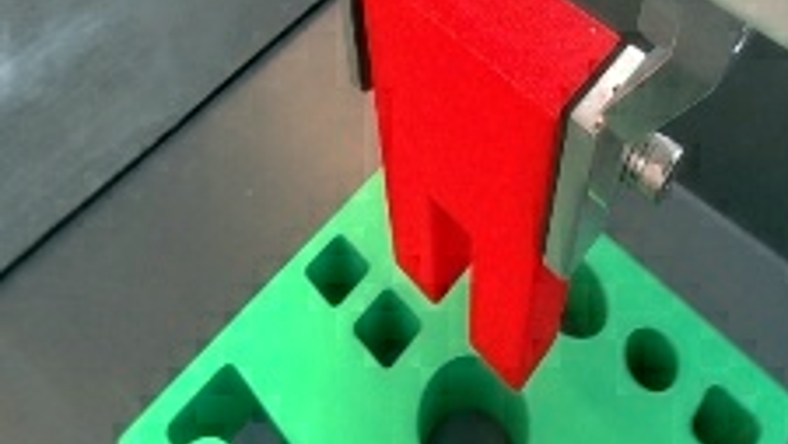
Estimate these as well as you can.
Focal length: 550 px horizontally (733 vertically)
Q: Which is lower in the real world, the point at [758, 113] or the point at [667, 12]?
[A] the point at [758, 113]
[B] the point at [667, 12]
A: [A]
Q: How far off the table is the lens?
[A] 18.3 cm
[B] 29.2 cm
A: [B]
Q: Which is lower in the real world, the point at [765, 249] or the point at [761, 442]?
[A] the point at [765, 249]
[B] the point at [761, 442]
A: [A]
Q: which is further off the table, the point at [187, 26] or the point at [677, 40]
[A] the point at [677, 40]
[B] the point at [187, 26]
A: [A]
